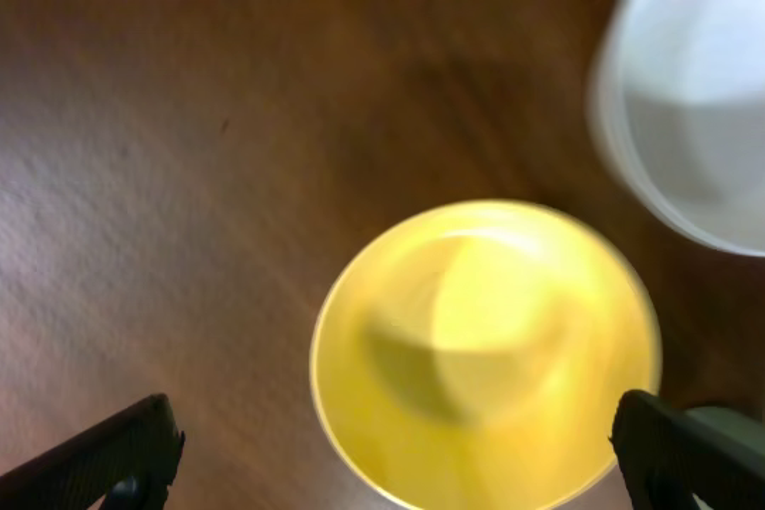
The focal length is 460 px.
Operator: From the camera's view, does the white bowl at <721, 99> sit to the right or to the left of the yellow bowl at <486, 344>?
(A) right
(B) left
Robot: (A) right
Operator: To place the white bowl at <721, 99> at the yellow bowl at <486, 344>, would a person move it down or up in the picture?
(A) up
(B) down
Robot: (B) down
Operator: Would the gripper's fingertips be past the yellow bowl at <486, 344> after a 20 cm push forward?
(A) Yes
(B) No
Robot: (A) Yes
